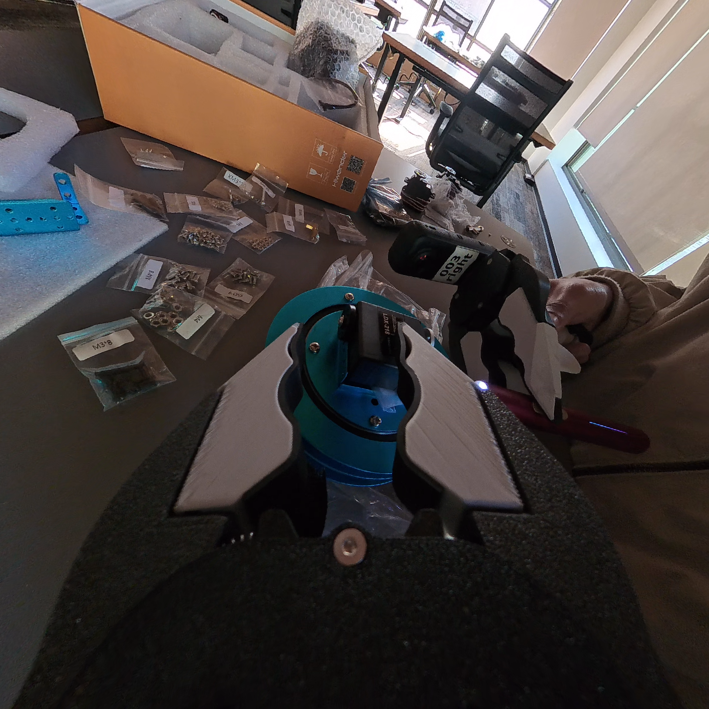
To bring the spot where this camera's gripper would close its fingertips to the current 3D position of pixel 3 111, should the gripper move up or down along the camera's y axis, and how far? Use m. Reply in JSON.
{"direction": "up", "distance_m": 0.196}

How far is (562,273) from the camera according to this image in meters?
2.641

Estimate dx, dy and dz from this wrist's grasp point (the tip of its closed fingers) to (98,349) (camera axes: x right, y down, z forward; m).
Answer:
(-0.159, 0.012, 0.032)

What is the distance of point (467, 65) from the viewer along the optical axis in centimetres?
275.3

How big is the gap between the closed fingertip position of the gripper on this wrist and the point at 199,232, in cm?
20.9

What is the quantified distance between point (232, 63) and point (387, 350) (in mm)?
434

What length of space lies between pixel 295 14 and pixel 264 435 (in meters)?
2.399

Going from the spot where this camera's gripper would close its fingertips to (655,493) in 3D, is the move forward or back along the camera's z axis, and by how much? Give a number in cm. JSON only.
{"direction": "forward", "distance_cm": 8.3}

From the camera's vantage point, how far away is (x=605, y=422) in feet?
0.669

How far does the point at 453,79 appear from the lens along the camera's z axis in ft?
5.713

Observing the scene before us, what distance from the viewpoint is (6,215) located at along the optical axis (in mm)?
191

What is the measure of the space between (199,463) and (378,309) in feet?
0.354

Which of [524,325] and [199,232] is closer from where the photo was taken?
[524,325]

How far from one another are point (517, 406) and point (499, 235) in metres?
0.521

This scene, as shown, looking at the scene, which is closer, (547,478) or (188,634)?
(188,634)

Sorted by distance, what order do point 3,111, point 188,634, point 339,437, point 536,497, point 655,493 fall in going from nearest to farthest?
point 188,634 < point 536,497 < point 339,437 < point 655,493 < point 3,111

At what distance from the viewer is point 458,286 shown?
0.964 ft

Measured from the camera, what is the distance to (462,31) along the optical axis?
3696 mm

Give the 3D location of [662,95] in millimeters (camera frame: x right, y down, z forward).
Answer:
(2827, -2376, 2732)

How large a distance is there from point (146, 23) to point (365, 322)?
0.447 m

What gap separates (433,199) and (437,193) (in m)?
0.013

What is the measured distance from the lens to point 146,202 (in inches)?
10.43

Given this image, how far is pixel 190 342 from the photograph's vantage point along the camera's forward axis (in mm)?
214

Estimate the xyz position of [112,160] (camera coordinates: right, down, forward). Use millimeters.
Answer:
(-231, -185, 283)

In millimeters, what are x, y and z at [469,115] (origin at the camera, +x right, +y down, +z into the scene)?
(689, -1430, 1781)

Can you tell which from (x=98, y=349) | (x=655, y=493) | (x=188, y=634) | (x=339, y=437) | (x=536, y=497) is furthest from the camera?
(x=655, y=493)

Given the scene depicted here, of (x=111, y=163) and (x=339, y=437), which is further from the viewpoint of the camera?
(x=111, y=163)
